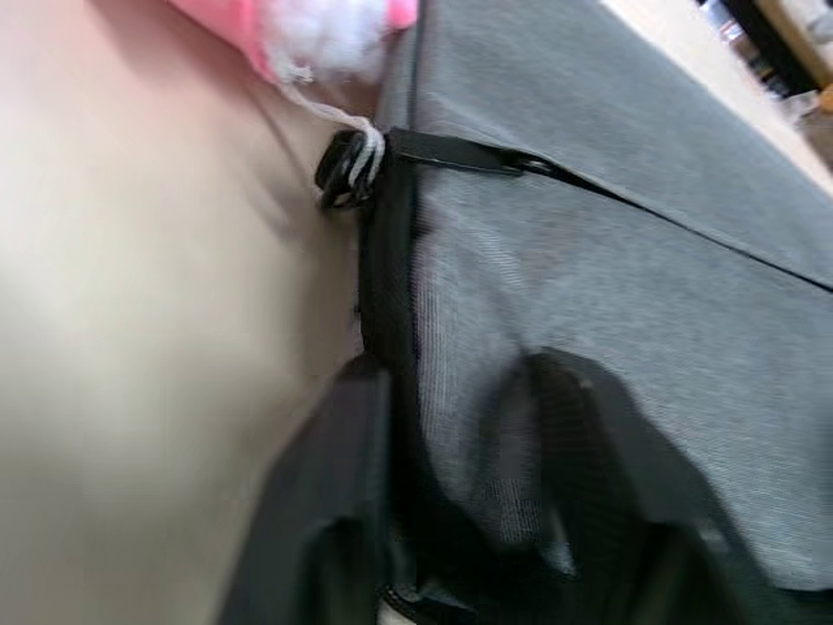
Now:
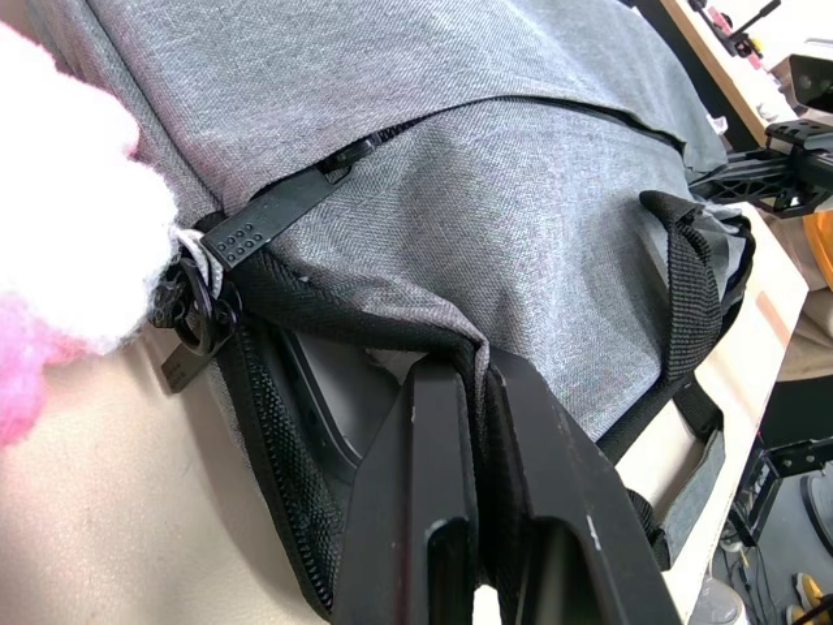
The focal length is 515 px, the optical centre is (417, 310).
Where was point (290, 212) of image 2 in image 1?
moved
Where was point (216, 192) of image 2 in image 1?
moved
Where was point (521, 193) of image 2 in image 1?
moved
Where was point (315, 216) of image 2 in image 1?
moved
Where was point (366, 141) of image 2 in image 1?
moved
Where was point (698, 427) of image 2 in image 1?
out of view
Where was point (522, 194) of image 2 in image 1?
moved
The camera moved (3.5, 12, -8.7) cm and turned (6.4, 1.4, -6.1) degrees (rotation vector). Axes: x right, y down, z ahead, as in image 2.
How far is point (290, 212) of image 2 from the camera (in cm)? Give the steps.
In image 1: it moved, so can't triangulate
Estimated depth: about 10.6 cm
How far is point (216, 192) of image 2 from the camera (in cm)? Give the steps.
In image 1: it moved, so can't triangulate
Estimated depth: about 11.2 cm
